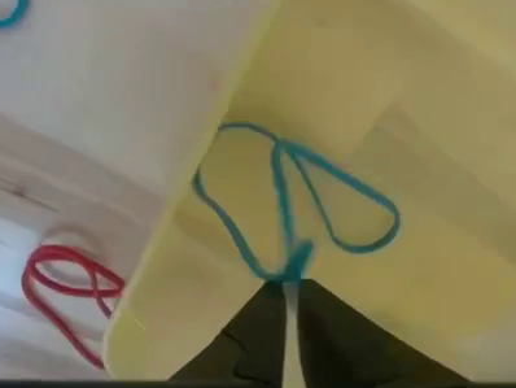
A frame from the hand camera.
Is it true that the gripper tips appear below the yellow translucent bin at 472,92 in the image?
Yes.
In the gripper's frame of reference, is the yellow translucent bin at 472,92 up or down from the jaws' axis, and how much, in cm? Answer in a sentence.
In the end effector's frame, the vertical correction needed to align with the yellow translucent bin at 472,92 is 4.7 cm up.
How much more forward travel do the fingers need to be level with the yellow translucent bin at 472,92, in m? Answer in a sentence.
Counting only the direction the gripper points, the yellow translucent bin at 472,92 is ahead of the jaw tips by 0.055 m.
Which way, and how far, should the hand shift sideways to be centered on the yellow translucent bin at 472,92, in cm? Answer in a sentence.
Compared with the fingertips, the yellow translucent bin at 472,92 sits off to the side by 6.6 cm right.
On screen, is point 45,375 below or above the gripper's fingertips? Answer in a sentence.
Point 45,375 appears below the gripper's fingertips in the shot.
